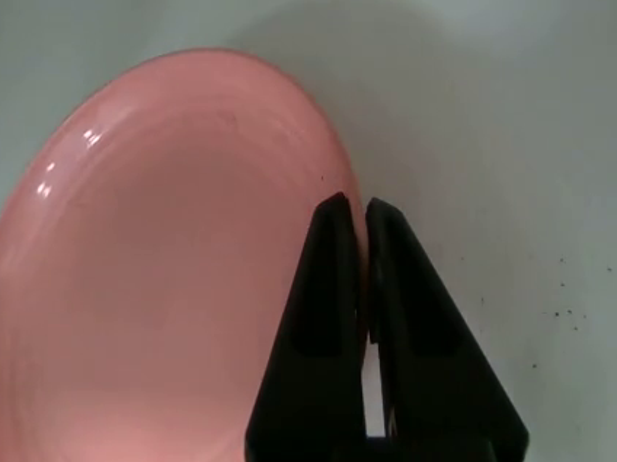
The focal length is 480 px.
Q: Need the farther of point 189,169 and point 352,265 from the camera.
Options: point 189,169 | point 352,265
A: point 189,169
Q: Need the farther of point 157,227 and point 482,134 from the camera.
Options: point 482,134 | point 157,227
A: point 157,227
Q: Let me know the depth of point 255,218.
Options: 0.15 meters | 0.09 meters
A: 0.15 meters
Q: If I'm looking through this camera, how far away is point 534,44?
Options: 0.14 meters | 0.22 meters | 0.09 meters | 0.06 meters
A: 0.14 meters
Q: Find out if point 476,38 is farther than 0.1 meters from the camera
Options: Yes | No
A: Yes
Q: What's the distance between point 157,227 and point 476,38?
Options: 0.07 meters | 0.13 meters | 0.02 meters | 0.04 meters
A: 0.13 meters
